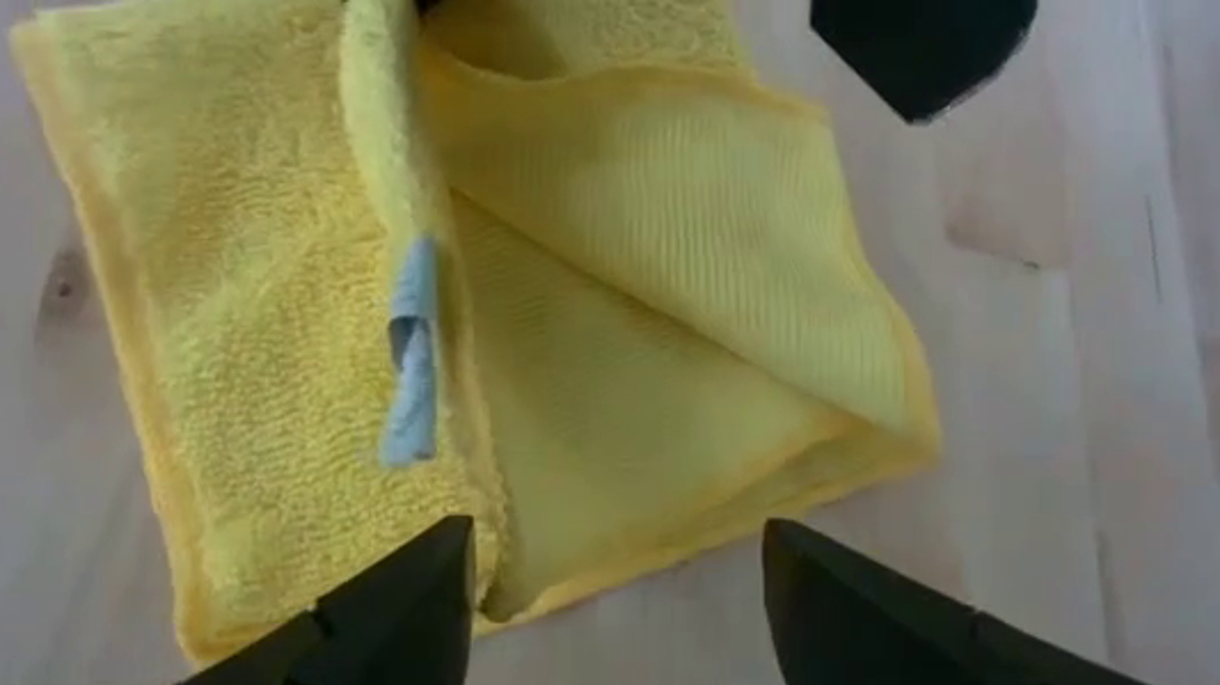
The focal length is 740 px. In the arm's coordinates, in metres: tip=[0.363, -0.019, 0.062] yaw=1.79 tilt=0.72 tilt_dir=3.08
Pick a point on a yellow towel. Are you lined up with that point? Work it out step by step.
Yellow towel: pixel (687, 376)
Spot straight below the gripper: (550, 585)
Gap right in the picture ≈ 0.029 m
Gap up in the picture ≈ 0.046 m
Picture right, in the arm's axes = (cos(yaw), sin(yaw)) = (cos(1.79), sin(1.79)) = (-0.217, 0.976)
Picture up, in the arm's axes = (-sin(yaw), cos(yaw)) = (-0.976, -0.217)
Move = gap right × picture right + gap up × picture up = 0.029 × (-0.217, 0.976) + 0.046 × (-0.976, -0.217) = (-0.051, 0.018) m
New position = tip + move = (0.363, -0.019) + (-0.051, 0.018) = (0.312, -0.001) m
Length of the move = √((-0.051)² + 0.018²) = 0.054 m
Lined up (within 0.02 m)? 0.054 ≥ 0.02, so no
